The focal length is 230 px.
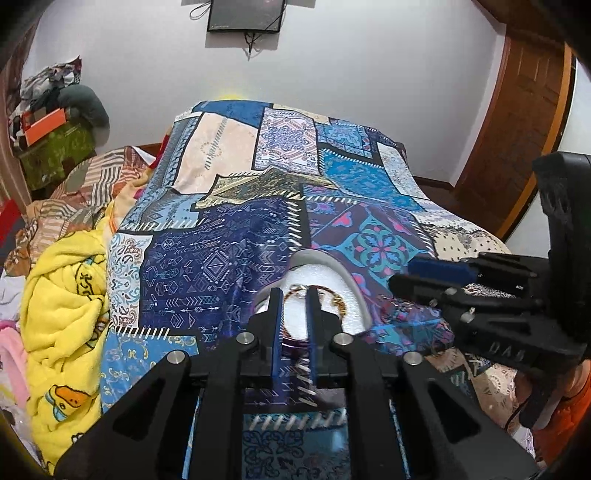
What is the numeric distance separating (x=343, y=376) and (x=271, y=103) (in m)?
0.787

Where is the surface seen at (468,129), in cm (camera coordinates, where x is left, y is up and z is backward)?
(-158.9, 100.5, -146.1)

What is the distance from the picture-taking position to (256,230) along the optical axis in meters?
0.252

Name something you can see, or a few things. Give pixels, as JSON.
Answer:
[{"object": "gold chain bracelet", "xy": [334, 297]}, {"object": "yellow duck blanket", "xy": [63, 314]}]

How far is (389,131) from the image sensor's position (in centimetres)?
144.6

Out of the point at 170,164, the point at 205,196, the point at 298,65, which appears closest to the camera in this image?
the point at 205,196

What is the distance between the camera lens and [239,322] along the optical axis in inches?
7.23

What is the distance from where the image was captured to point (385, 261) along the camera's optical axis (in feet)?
0.862

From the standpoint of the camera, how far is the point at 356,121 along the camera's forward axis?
1.367 m

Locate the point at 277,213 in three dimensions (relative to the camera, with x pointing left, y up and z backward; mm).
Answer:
(23, 30, -280)

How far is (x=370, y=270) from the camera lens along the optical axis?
10.01 inches

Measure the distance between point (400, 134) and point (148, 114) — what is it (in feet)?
5.791

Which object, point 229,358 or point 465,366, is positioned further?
point 465,366

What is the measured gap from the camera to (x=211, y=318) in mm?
198

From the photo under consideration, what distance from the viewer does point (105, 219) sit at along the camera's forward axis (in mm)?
335

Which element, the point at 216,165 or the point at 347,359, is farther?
the point at 216,165

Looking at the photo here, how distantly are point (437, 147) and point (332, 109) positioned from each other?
41.04 inches

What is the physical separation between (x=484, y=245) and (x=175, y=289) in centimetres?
48.8
